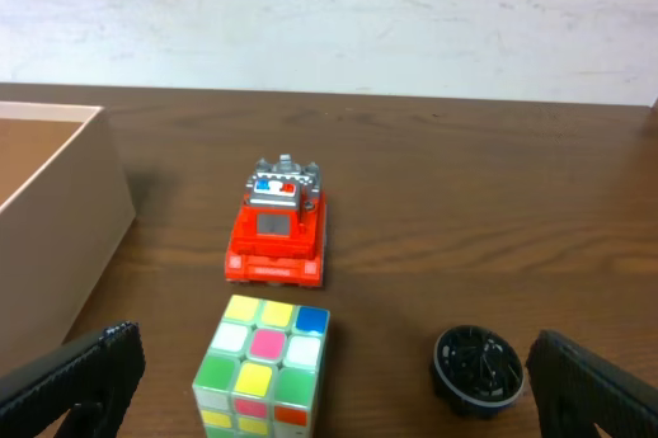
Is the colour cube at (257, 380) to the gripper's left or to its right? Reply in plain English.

I'd say left.

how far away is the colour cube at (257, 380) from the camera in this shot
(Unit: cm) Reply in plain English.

The colour cube at (257, 380) sits about 18.9cm away.

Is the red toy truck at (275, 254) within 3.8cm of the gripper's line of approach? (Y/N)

N

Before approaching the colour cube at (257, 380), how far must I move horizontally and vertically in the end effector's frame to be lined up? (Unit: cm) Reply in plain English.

The gripper should go 3.5cm to the left and 8.0cm down.

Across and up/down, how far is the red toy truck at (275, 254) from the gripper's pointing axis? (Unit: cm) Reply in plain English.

Move 4.1cm to the left and 7.8cm down.

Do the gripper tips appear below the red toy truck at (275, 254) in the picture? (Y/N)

Y.

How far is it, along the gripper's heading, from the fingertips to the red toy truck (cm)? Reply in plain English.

Estimated 17.7cm.

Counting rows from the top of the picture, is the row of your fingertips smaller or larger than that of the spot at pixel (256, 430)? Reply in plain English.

The row number is smaller for the fingertips.

